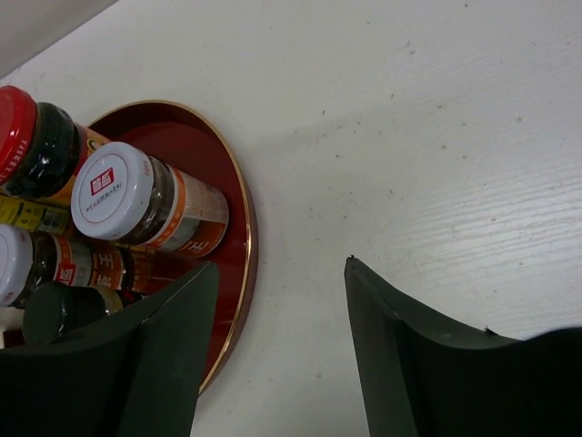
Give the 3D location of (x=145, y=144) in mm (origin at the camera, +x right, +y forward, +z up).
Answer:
(-147, 357, 78)

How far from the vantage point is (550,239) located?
0.196 metres

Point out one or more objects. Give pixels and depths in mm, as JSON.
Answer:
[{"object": "white-lidded jar", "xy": [118, 187], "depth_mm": 212}]

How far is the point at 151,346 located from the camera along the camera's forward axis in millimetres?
82

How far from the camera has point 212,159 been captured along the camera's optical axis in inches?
12.29

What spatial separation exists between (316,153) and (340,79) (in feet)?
0.205

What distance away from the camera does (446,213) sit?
0.224m

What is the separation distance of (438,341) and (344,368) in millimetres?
180

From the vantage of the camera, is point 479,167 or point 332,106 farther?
point 332,106

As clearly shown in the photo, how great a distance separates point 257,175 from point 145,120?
15.1 centimetres

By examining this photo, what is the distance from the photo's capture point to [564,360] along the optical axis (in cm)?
3.4

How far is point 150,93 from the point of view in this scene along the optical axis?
14.90 inches

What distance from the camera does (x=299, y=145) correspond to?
0.926 ft

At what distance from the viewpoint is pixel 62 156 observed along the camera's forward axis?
22.6cm

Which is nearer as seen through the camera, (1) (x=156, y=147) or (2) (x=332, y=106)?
(2) (x=332, y=106)

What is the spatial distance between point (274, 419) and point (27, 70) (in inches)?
22.91

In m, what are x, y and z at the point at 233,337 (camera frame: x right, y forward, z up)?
(-0.041, 0.247, -0.080)

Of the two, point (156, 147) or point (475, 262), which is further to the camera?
point (156, 147)
